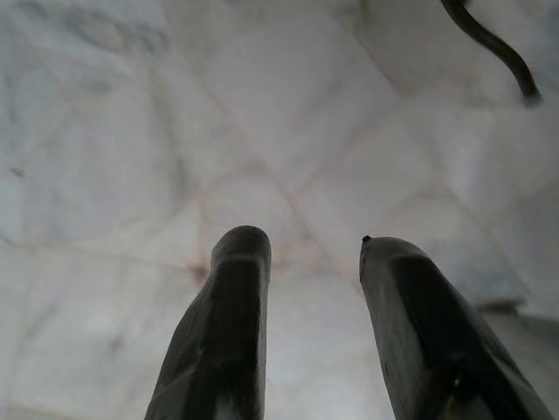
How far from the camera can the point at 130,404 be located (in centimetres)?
61.0

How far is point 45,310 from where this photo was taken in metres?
0.661

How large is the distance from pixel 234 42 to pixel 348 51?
0.238m

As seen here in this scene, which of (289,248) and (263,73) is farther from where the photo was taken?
(263,73)

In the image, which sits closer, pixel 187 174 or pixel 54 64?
pixel 187 174

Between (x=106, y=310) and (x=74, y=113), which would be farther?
(x=74, y=113)

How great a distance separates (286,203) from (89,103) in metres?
0.471

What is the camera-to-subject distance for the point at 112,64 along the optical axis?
0.738 meters

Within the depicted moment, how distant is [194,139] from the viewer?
0.680m

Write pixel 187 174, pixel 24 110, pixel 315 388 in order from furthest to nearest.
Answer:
pixel 24 110
pixel 187 174
pixel 315 388

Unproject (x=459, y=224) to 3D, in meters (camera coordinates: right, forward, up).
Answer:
(0.301, 0.602, -0.029)

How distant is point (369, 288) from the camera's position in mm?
92

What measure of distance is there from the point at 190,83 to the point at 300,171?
29.0 cm

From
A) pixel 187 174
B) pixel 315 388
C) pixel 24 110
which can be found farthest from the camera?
pixel 24 110

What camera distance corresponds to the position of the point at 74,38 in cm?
75.5

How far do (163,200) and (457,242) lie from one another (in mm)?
527

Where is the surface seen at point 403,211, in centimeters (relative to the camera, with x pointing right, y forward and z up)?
(20.9, 61.5, -0.7)

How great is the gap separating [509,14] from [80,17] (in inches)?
34.91

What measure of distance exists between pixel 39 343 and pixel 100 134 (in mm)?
414

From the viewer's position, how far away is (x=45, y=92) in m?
0.753

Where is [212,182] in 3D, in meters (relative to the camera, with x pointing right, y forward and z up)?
(-0.129, 0.659, 0.046)

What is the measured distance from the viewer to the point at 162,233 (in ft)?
2.153

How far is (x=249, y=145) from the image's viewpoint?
2.194 ft
